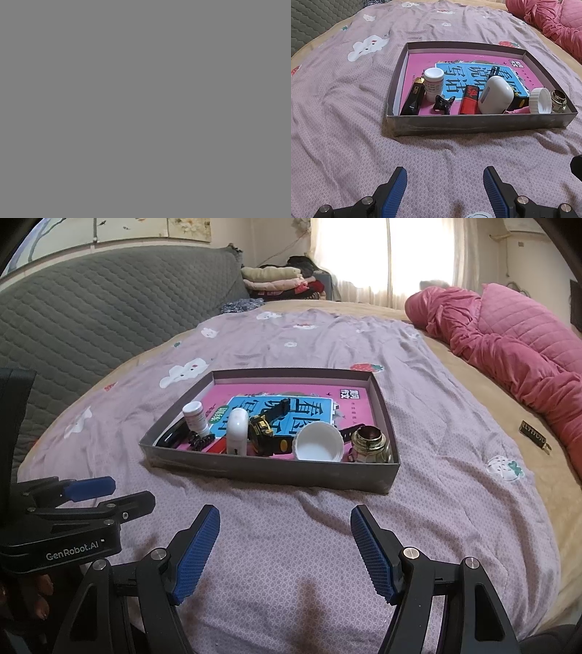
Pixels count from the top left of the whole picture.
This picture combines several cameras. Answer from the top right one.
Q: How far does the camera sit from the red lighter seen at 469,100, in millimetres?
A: 218mm
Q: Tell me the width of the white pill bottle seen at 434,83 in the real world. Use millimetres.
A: 24mm
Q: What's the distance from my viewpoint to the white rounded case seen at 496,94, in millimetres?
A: 179mm
